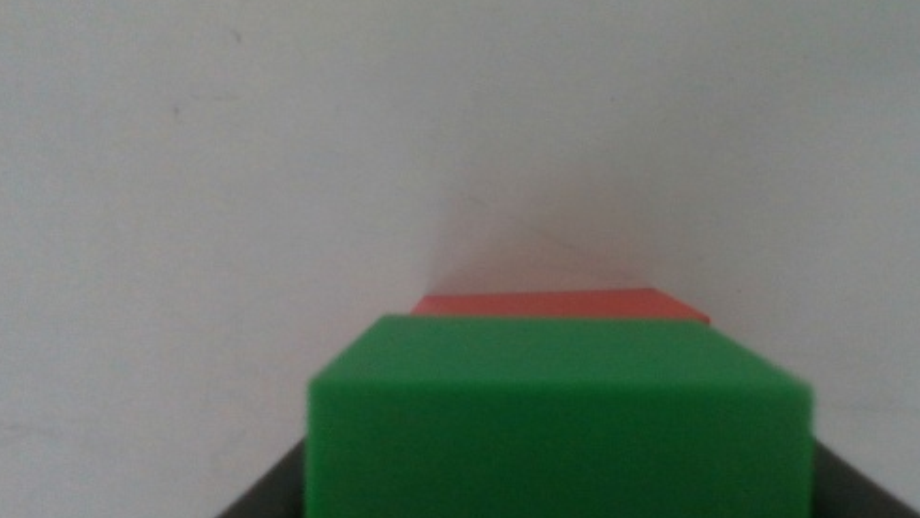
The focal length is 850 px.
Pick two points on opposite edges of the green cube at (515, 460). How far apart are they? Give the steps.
Real size ≈ 5.4 cm
Endpoints: (307, 460), (809, 460)
Size in the image = 809 - 307 = 502 px
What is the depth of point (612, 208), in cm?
17.5
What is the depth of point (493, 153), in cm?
17.4
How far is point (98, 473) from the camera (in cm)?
17.6
